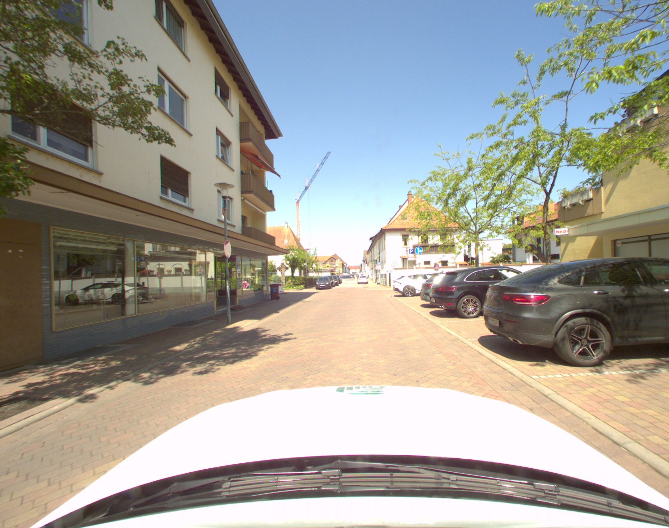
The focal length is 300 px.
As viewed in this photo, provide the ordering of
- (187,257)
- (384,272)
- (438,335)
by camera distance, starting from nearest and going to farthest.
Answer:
(438,335) → (187,257) → (384,272)

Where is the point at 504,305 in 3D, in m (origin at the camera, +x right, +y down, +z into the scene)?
(2.83, 0.69, 4.74)

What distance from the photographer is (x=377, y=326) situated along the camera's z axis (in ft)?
28.1

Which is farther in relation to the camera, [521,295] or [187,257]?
[187,257]

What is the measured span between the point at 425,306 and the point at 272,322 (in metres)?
6.70

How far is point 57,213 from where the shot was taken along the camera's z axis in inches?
264

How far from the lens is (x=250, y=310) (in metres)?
14.0

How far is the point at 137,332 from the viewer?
8.80 meters

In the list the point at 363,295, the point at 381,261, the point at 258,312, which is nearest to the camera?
the point at 258,312

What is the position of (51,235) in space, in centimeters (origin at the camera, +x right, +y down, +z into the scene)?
(-568, -56, 654)

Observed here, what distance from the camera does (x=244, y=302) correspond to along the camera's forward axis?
16841 mm

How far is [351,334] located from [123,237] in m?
6.60

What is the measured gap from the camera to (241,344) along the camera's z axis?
7.18m

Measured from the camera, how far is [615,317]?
4161 mm

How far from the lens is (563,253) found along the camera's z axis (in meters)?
18.6

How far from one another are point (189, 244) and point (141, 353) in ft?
18.8

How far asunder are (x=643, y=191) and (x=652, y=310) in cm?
1368

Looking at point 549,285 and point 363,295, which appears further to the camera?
point 363,295

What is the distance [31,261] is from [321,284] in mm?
28936

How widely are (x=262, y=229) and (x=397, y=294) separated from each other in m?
10.6

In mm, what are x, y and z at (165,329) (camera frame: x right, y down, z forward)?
(-5099, 1978, 9510)

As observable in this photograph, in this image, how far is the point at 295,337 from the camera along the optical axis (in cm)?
753

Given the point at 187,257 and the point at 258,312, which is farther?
the point at 258,312
